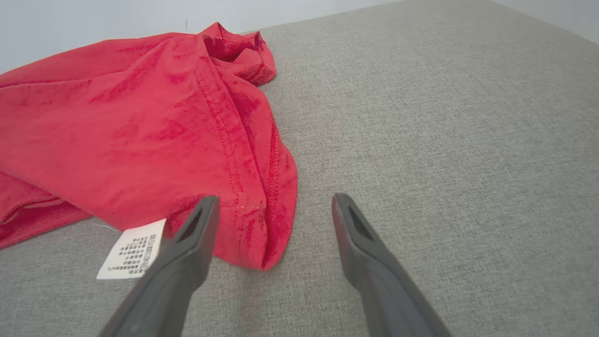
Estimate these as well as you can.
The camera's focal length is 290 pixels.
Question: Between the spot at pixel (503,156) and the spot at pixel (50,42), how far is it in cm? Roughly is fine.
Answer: 79 centimeters

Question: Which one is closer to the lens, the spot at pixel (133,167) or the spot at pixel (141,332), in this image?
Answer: The spot at pixel (141,332)

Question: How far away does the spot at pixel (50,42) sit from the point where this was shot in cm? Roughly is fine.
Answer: 57 centimeters

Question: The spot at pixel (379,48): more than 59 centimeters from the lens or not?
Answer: No

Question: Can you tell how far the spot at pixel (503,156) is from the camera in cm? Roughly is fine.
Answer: 17 centimeters

